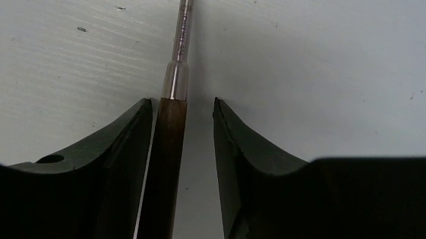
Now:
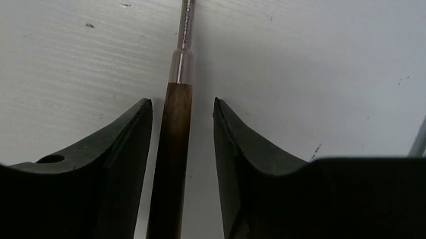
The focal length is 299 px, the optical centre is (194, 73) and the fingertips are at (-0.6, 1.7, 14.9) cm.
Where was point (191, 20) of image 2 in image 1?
[188, 30]
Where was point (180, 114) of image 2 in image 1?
[173, 130]
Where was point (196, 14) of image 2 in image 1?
[194, 20]
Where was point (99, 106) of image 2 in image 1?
[92, 114]
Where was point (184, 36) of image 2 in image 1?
[179, 47]
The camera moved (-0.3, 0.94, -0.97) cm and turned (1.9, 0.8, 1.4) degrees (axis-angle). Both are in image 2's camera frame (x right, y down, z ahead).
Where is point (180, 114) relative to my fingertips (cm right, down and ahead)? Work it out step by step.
Same point in image 1: (173, 130)
Lens distortion: small
With the camera's turn undone = (173, 130) rotated by (-1.9, -0.8, -1.4) degrees = (170, 141)
Shift in y = 141 − 114 = 27 px
Pixels from centre = 141 − 73 = 68 px
Depth = (focal length × move down − pixels from centre × move ahead) / shift = (299 × 0.94 − 68 × (-0.97)) / 27 = (281.06 − (-65.96)) / 27 = 347.02 / 27 = 12.9 cm
Right of the camera = (x − centre x) × depth / focal length = (180 − 194) × 12.9 / 299 = -0.6 cm
Down from the camera = (y − centre y) × depth / focal length = (114 − 73) × 12.9 / 299 = 1.8 cm
Offset = (right, down, depth) − fingertips = (-0.6, 1.8, 12.9) − (-0.6, 1.7, 14.9) = (0.0, 0.1, -2.0) cm
Between the fingers? maybe
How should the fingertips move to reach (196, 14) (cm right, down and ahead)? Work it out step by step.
Same point in image 1: (194, 20)
Lens distortion: small
With the camera's turn undone = (194, 20) rotated by (-1.9, -0.8, -1.4) degrees = (189, 30)
Shift in y = 30 − 14 = 16 px
Pixels from centre = 30 − 73 = -43 px
Depth = (focal length × move down − pixels from centre × move ahead) / shift = (299 × 0.94 − (-43) × (-0.97)) / 16 = (281.06 − 41.71) / 16 = 239.35 / 16 = 15.0 cm
Right of the camera = (x − centre x) × depth / focal length = (196 − 194) × 15.0 / 299 = 0.1 cm
Down from the camera = (y − centre y) × depth / focal length = (14 − 73) × 15.0 / 299 = -3.0 cm
Offset = (right, down, depth) − fingertips = (0.1, -3.0, 15.0) − (-0.6, 1.7, 14.9) = (0.7, -4.7, 0.1) cm
Between the fingers? no
